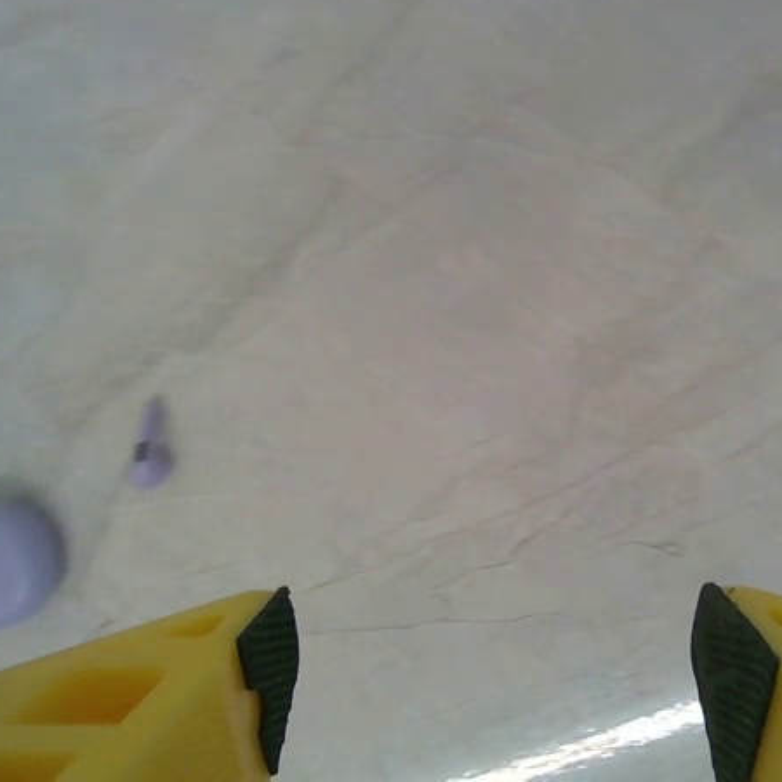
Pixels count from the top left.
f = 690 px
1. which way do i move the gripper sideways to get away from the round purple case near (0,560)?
right
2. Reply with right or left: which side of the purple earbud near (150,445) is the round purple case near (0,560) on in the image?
left
